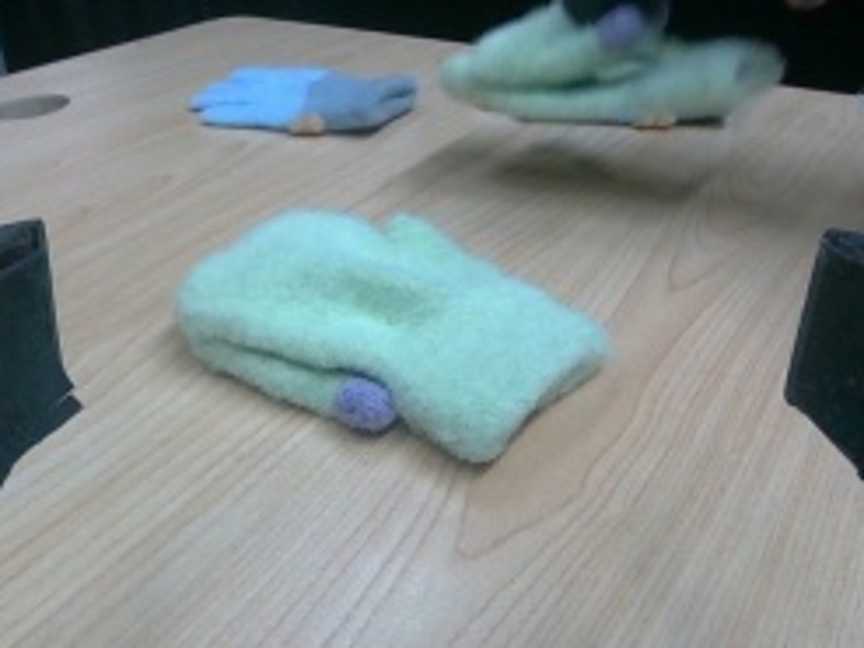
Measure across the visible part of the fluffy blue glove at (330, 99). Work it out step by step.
Physical size ~ 12.8 cm
Edge pixels: (194, 99), (414, 99)
Size in the image = 414 - 194 = 220 px
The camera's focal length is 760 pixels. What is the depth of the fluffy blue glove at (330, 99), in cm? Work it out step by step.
Depth = focal length * physical size / size in the image = 760 * 12.8 / 220 = 44.2 cm
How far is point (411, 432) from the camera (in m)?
0.19
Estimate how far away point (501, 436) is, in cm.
17.4
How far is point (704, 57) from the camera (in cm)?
27.7
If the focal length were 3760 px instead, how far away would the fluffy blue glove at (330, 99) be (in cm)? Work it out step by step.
Depth = focal length * physical size / size in the image = 3760 * 12.8 / 220 = 218.8 cm
